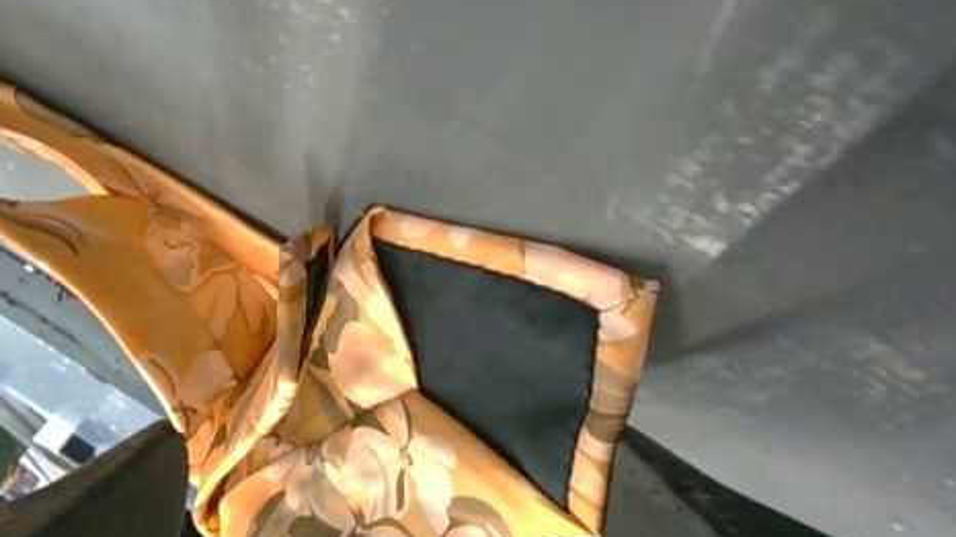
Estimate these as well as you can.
How far ahead, along the approach direction, is the fabric at [399, 400] from the gripper fingers?
0.5 in

